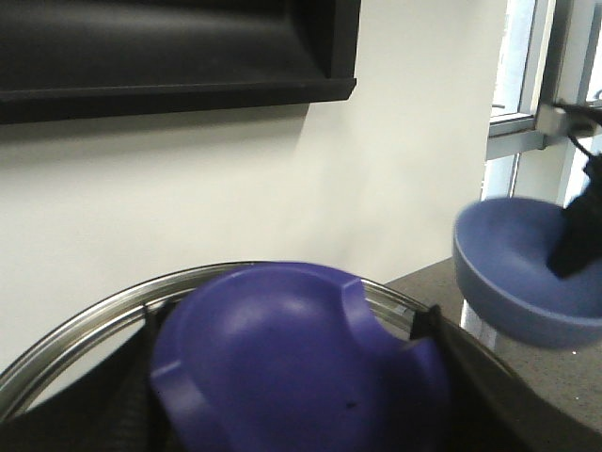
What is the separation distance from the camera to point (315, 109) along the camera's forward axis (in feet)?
1.817

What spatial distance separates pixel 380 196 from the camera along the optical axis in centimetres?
66.3

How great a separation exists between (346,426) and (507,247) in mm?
385

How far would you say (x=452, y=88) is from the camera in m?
0.688

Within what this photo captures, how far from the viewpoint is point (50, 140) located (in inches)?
15.54

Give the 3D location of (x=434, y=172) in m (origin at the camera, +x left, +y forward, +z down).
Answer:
(-0.206, 0.721, -0.053)

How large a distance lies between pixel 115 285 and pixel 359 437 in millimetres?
422

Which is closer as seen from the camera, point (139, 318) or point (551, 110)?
point (139, 318)

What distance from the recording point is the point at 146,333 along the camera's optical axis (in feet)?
0.311

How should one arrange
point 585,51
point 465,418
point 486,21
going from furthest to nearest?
point 585,51 → point 486,21 → point 465,418

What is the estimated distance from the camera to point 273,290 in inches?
4.32

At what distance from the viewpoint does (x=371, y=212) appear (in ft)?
2.164

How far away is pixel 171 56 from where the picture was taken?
39.0 cm

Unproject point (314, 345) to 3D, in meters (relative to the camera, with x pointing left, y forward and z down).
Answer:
(-0.003, 0.101, 0.030)

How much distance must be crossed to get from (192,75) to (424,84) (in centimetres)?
37.2

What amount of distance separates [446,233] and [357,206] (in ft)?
0.746

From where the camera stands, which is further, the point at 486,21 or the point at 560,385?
the point at 486,21

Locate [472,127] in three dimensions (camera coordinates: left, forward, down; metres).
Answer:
(-0.274, 0.747, -0.127)

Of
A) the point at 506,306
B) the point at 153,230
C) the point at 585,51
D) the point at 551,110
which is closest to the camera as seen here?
the point at 506,306

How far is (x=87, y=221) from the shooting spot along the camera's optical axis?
1.412 feet

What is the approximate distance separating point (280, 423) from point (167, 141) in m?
0.403

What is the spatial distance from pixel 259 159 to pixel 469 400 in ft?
1.509
